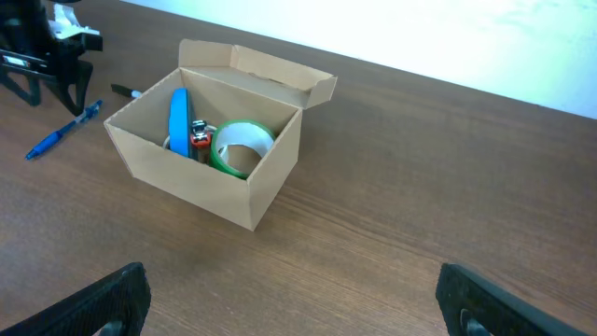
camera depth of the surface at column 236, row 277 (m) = 0.34
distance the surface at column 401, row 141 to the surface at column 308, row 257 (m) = 0.26
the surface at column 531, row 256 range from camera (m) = 0.38
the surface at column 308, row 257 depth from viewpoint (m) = 0.36
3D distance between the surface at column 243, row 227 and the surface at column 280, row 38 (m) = 0.49
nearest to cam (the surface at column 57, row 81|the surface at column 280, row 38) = surface at column 57, row 81
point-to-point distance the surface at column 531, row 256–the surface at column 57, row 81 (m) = 0.64
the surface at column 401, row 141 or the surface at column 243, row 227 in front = surface at column 243, row 227
